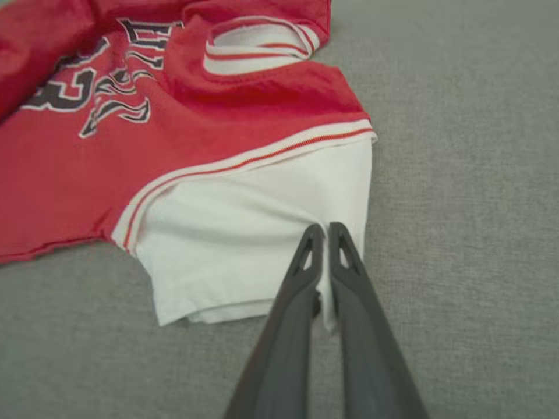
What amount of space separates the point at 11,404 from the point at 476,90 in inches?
13.07

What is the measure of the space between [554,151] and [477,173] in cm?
5.0

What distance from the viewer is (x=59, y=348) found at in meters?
0.16

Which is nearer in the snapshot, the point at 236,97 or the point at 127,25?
the point at 236,97

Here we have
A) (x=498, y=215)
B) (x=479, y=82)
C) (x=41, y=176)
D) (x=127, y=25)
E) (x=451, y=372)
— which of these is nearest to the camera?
(x=451, y=372)

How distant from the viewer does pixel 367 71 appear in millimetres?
204

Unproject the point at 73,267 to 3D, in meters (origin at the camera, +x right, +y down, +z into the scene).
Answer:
(-0.120, 0.034, 0.181)

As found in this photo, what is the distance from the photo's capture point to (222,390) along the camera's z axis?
0.14m

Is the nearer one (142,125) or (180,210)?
(180,210)

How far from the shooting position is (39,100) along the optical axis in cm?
24.9

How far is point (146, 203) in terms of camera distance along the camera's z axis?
0.17 meters

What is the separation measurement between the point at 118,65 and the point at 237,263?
21.0cm

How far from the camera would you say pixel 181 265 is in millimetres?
157

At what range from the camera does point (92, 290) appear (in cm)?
17.2

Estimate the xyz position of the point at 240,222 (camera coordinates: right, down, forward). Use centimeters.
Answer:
(-2.0, 0.7, 15.2)

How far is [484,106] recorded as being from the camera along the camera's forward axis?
170mm

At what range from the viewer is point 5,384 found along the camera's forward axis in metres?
0.17

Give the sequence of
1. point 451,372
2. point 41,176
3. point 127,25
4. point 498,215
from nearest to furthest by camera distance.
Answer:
point 451,372
point 498,215
point 41,176
point 127,25

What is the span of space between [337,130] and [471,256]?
3.96 inches

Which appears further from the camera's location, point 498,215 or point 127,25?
point 127,25

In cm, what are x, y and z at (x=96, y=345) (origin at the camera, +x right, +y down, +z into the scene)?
(-9.4, 7.1, 15.8)

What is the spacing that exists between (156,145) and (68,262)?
3.44 inches

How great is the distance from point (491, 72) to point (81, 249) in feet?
0.96
